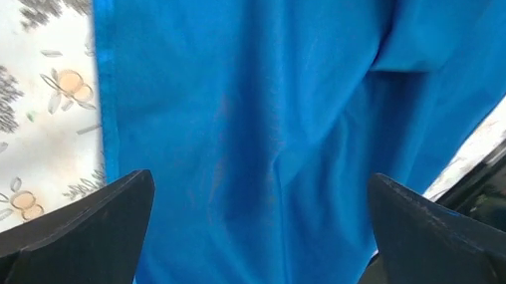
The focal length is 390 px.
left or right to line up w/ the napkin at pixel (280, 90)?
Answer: Right
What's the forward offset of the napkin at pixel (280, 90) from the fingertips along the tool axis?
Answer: Approx. 69 mm
